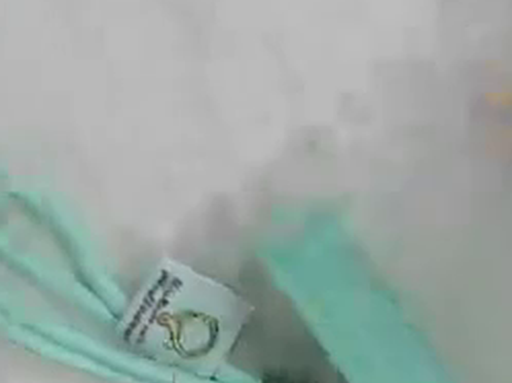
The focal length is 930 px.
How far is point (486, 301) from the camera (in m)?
0.251
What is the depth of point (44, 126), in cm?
24.5
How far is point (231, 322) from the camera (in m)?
0.252
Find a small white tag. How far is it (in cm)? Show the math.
Pixel: (186, 320)
Edges: (137, 294), (233, 345)
Size in the image = sqrt((233 - 137)^2 + (345 - 294)^2) = 109 px
Real size: about 3.0 cm
Depth = focal length * real size / size in the image = 930 * 3.0 / 109 = 25.6 cm
